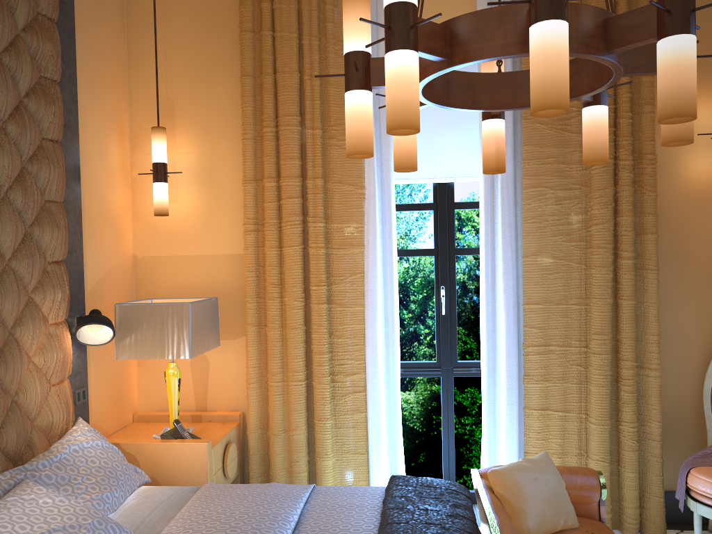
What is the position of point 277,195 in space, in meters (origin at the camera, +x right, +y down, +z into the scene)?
(-0.47, -0.51, 3.69)

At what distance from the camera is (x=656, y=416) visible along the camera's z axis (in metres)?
3.52

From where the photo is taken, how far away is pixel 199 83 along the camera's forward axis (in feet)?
12.8

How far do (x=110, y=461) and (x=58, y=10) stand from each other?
2202 millimetres

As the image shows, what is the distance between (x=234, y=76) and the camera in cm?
388

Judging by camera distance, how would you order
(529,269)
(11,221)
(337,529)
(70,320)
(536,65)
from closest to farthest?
(536,65) < (337,529) < (11,221) < (70,320) < (529,269)

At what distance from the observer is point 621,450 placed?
3549mm

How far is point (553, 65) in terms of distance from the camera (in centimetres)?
137

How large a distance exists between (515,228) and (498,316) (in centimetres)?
54

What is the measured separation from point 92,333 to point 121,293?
68cm

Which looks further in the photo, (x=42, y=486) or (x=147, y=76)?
(x=147, y=76)

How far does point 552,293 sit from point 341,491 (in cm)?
169

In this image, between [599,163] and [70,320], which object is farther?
[70,320]

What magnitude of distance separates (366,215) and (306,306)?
0.66 metres

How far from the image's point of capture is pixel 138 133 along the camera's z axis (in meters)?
3.95

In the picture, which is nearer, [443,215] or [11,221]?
[11,221]

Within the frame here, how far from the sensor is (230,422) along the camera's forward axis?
152 inches

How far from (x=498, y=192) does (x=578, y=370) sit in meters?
1.15

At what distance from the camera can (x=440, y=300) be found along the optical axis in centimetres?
404

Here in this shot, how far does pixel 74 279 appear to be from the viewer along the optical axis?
3.17m

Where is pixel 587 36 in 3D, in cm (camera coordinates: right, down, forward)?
(60, -63, 161)

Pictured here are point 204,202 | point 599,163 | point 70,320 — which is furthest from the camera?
point 204,202

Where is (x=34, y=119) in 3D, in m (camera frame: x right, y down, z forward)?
(-1.48, -0.74, 2.85)
